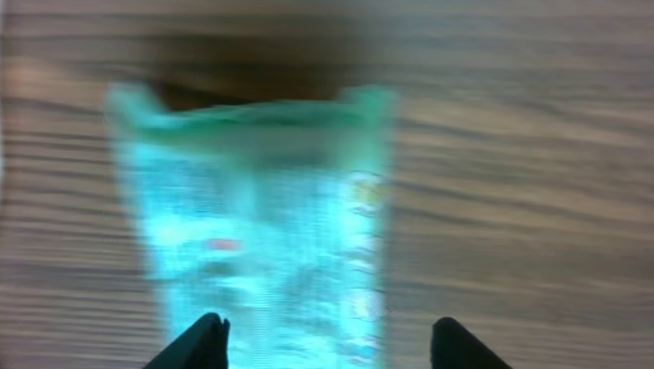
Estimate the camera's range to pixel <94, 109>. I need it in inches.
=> ~5.3 inches
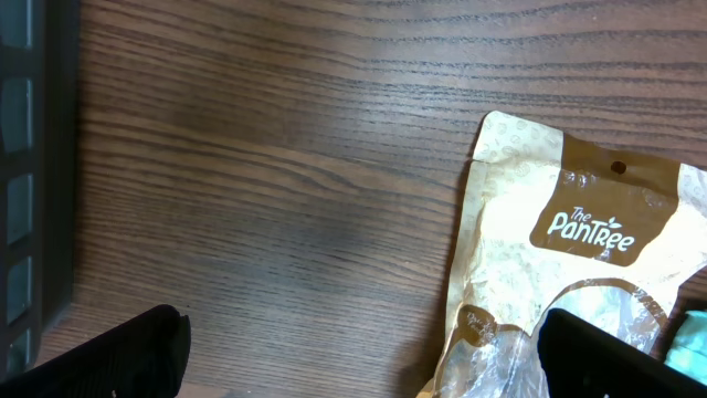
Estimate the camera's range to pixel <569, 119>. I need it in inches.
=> ~7.5 inches
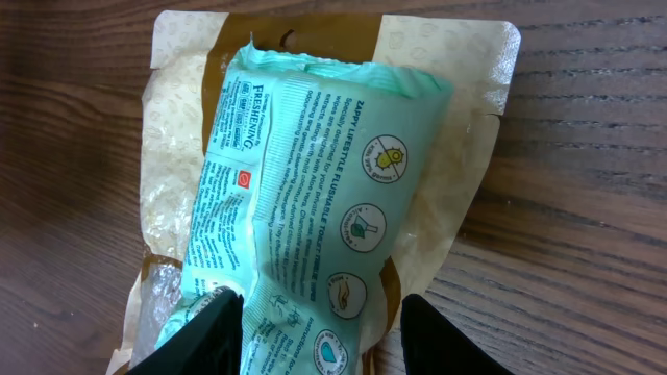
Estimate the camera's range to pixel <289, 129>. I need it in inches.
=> ~3.9 inches
